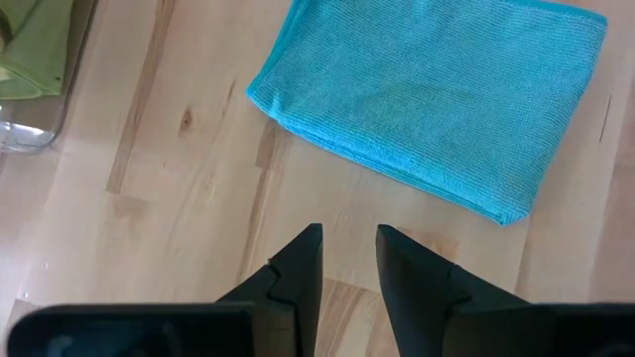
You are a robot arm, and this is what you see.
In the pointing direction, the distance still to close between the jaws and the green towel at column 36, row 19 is 15 cm.
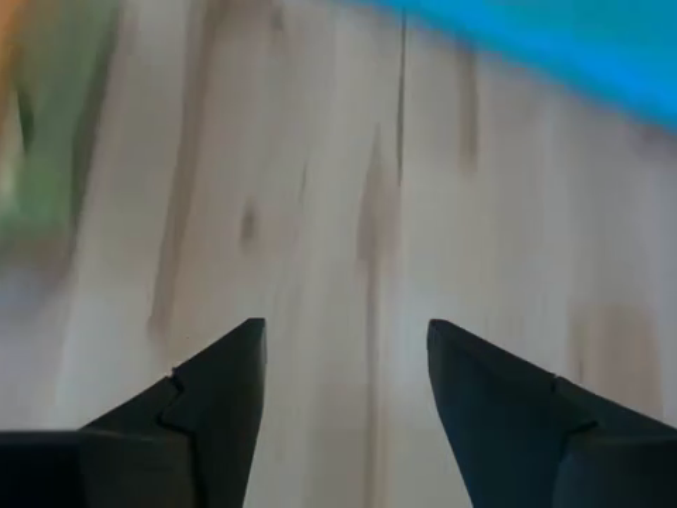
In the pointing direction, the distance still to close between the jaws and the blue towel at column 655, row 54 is 20 cm.
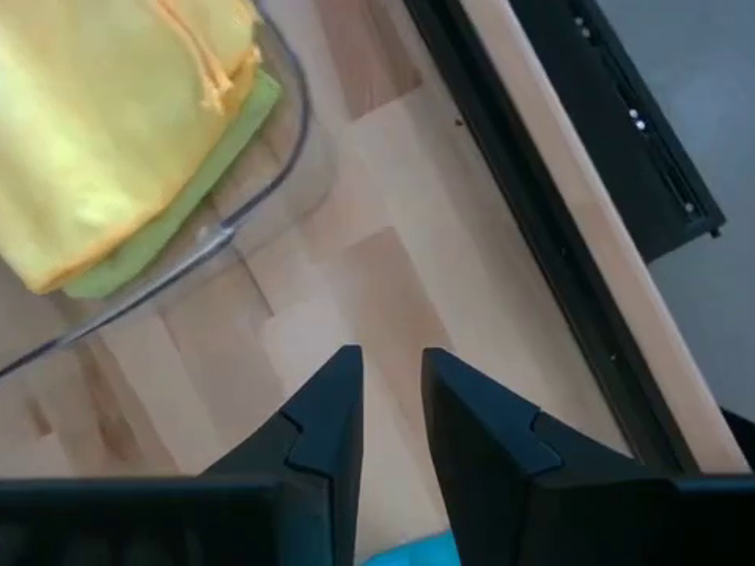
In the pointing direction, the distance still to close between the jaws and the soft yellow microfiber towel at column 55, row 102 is 12 cm.
